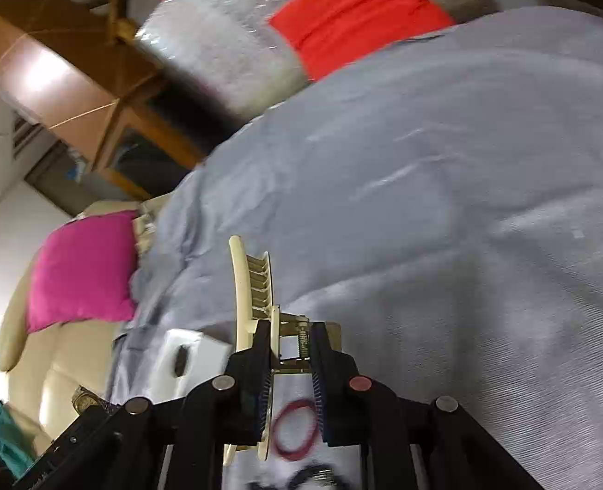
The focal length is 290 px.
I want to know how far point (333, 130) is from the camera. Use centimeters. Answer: 47.2 centimeters
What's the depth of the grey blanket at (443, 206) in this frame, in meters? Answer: 0.219 meters
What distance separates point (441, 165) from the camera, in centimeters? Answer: 24.5 centimeters
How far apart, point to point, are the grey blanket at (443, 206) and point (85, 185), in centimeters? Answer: 522.4 centimeters
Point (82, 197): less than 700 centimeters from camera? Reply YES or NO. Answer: YES
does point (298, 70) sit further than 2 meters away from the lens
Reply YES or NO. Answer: NO
